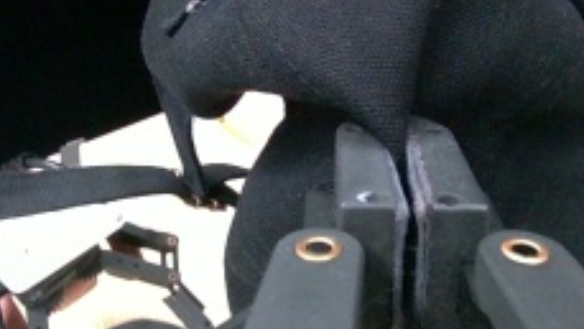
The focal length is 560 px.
Prompt: camera to pixel (6, 70) longer than camera to pixel (427, 269)? Yes or no?
Response: Yes

Prompt: What depth would a depth sensor at the camera report for the cap near (394, 3)?
Response: 9.3 cm

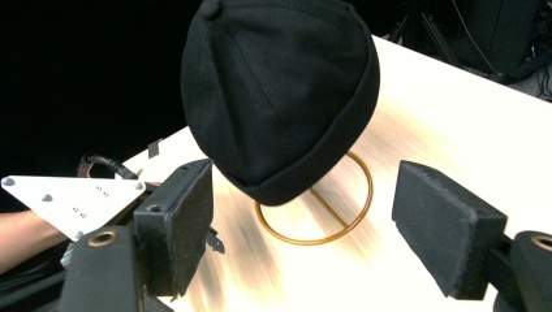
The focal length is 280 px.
Prompt: camera to pixel (241, 39) longer than camera to pixel (531, 109)? Yes or no?
Response: No

Prompt: What depth would a depth sensor at the camera report for pixel (212, 225)?
Response: 39.7 cm

